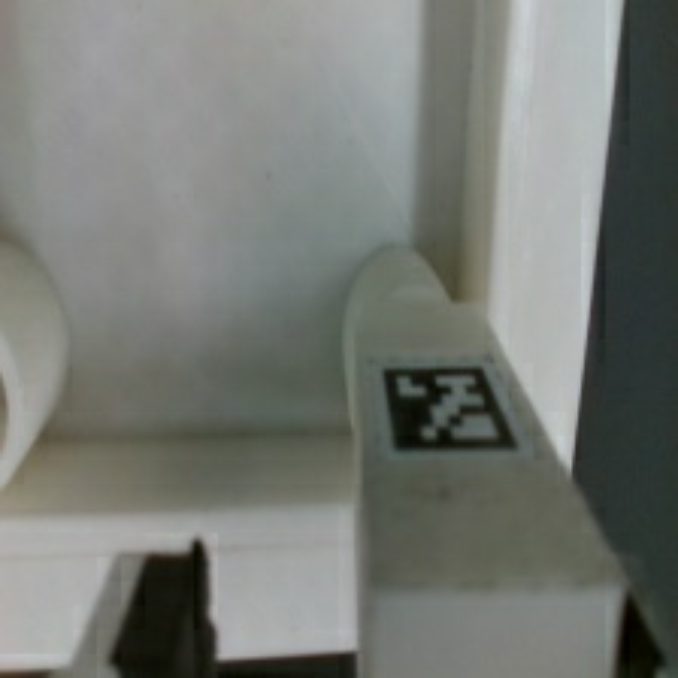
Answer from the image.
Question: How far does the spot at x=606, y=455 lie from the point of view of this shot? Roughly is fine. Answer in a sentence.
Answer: Along the camera's viewing axis, the spot at x=606, y=455 is 17 cm out.

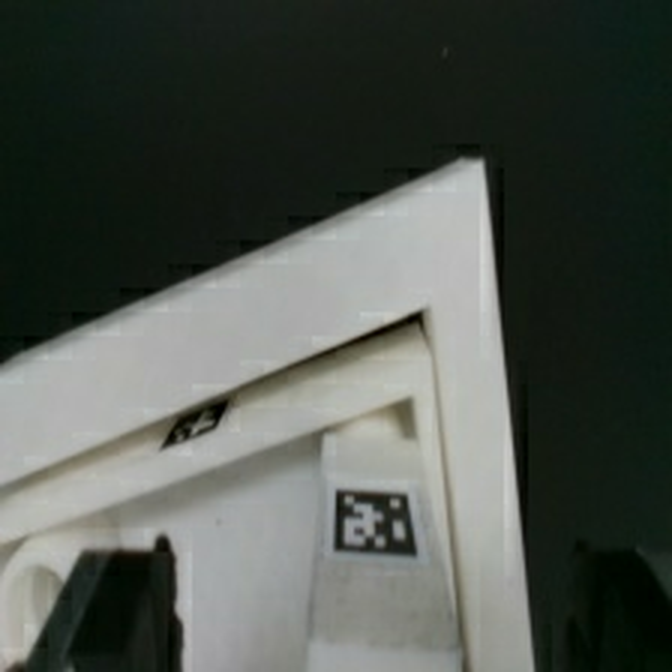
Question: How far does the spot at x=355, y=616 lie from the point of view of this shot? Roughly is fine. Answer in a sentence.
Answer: Along the camera's viewing axis, the spot at x=355, y=616 is 10 cm out.

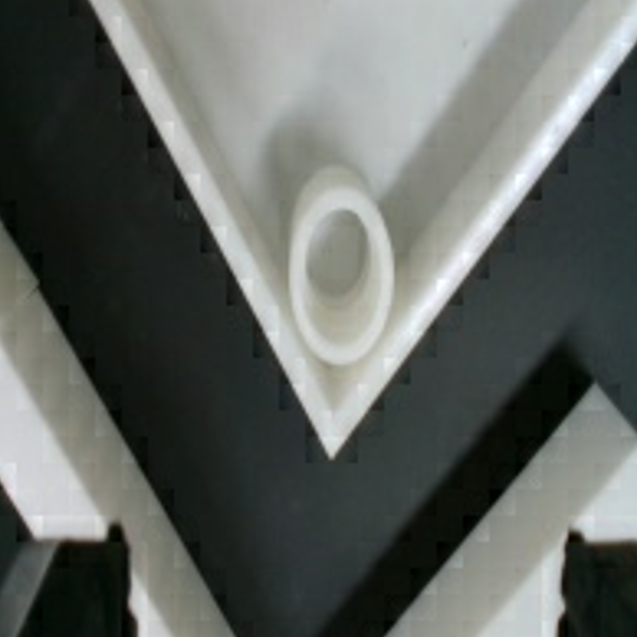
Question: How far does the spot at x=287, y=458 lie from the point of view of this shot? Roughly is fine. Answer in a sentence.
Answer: Along the camera's viewing axis, the spot at x=287, y=458 is 20 cm out.

